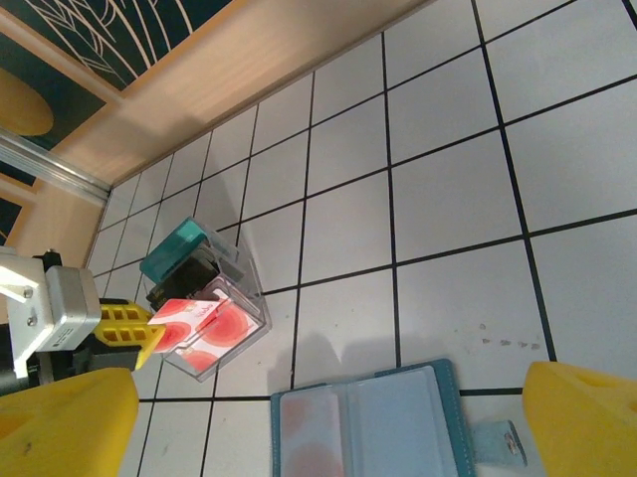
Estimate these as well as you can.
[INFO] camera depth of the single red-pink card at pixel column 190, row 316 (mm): 350
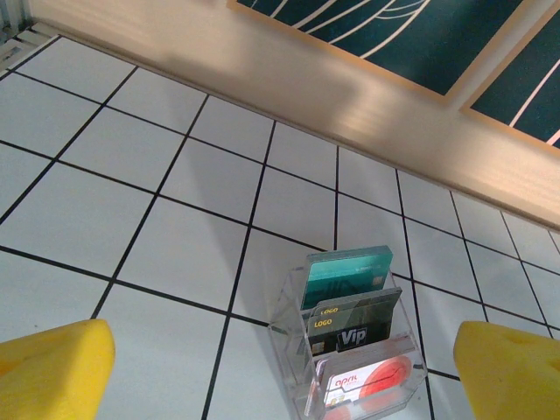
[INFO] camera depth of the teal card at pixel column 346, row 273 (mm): 285
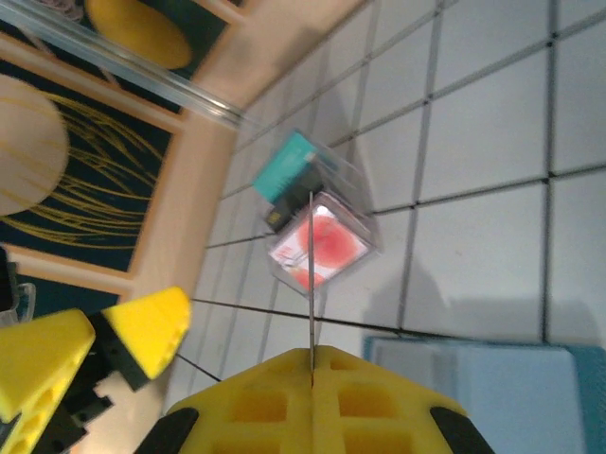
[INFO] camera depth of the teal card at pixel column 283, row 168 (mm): 374
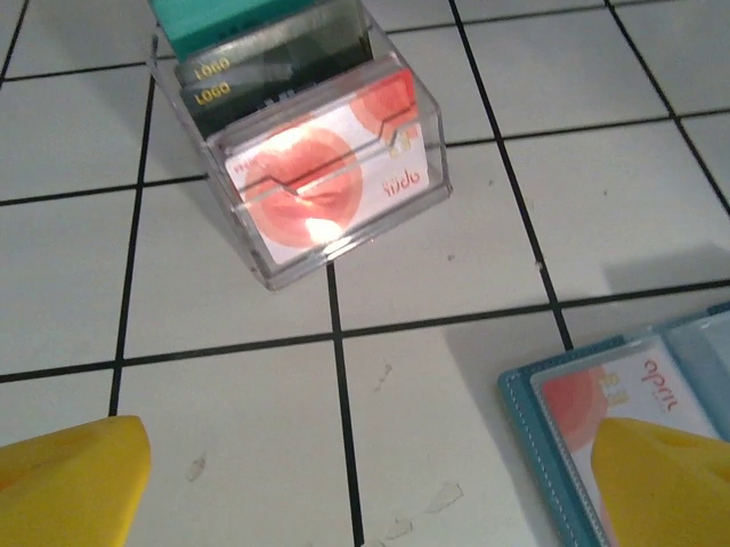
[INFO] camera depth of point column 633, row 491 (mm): 82
